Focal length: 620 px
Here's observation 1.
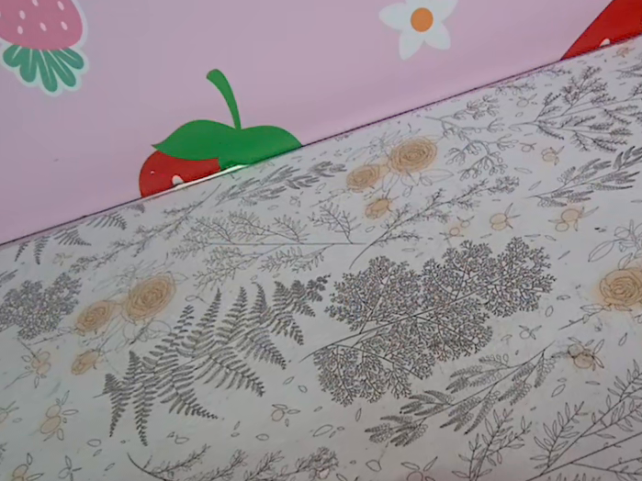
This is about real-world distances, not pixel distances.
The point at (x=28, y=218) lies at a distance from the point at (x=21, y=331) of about 14.9 cm.
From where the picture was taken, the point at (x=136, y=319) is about 46.7 cm away.
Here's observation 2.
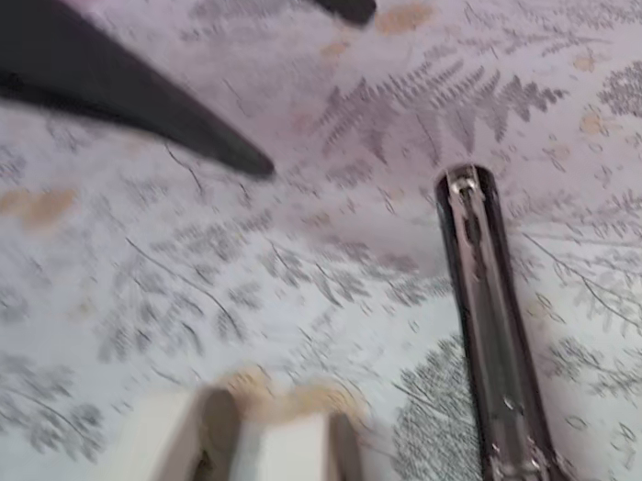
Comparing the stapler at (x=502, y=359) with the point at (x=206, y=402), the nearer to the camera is the stapler at (x=502, y=359).
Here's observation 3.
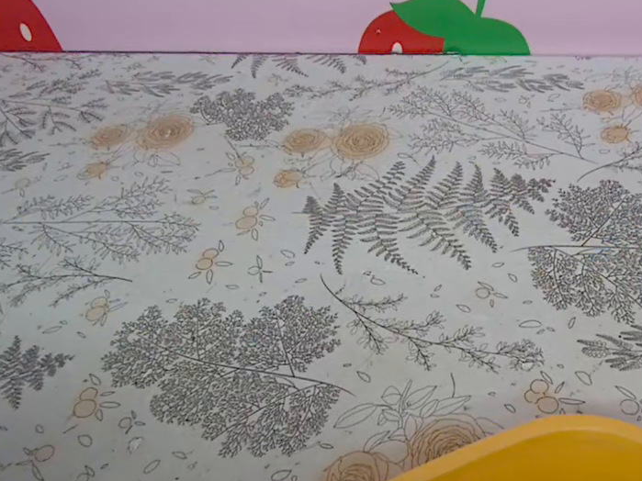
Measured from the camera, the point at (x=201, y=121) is 49.4 cm away.
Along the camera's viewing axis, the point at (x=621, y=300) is 29.5 cm out.
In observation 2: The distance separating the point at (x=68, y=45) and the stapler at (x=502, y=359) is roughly 14.5 cm.
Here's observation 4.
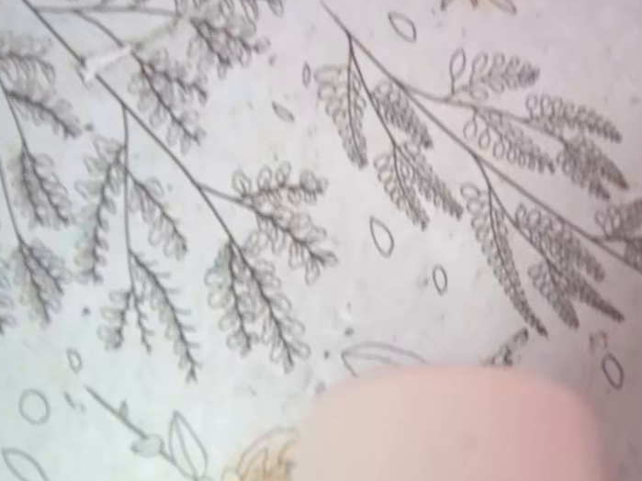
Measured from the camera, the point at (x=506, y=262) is 10.8 cm away.
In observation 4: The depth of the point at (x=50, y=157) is 13.7 cm.
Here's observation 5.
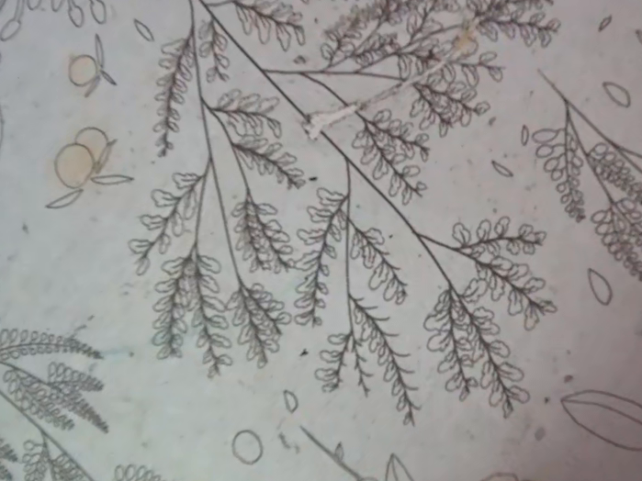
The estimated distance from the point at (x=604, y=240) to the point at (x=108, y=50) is 11.5 cm.
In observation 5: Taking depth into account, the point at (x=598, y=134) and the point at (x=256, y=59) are 7.4 cm apart.
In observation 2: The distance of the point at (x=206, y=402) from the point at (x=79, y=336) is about 11.9 cm.
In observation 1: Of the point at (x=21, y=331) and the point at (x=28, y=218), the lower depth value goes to the point at (x=21, y=331).
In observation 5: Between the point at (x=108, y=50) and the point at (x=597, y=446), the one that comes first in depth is the point at (x=597, y=446).
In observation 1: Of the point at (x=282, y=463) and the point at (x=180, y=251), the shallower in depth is the point at (x=282, y=463).
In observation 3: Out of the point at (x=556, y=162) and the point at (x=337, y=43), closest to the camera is the point at (x=556, y=162).
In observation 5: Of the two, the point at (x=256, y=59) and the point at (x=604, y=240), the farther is the point at (x=256, y=59).
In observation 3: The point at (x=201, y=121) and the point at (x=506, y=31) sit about 25.5 cm from each other.
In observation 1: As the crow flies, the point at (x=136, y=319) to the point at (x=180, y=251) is 6.2 cm.
